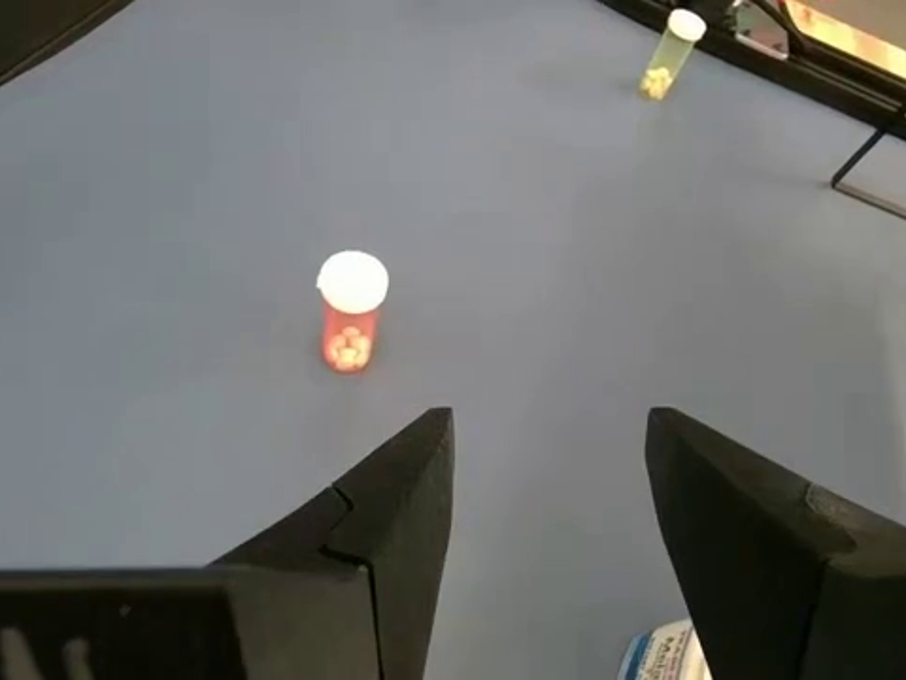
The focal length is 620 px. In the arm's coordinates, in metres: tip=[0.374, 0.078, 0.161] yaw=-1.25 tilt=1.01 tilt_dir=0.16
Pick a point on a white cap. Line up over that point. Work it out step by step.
White cap: at (353, 276)
Spot straight below the gripper: (430, 627)
Error right in the image ≈ -0.048 m
Error up in the image ≈ 0.115 m
Image right, in the arm's axes = (cos(yaw), sin(yaw)) = (cos(-1.25), sin(-1.25)) = (0.315, -0.949)
Image up, in the arm's axes = (-sin(yaw), cos(yaw)) = (0.949, 0.315)
Move = error right * image right + error up * image up = -0.048 * (0.315, -0.949) + 0.115 * (0.949, 0.315) = (0.094, 0.082) m
Target = tip + move = (0.374, 0.078) + (0.094, 0.082) = (0.468, 0.160) m
Distance to move = sqrt(0.094^2 + 0.082^2) = 0.125 m
Lined up to begin with (within 0.02 m)? 0.125 >= 0.02, so no
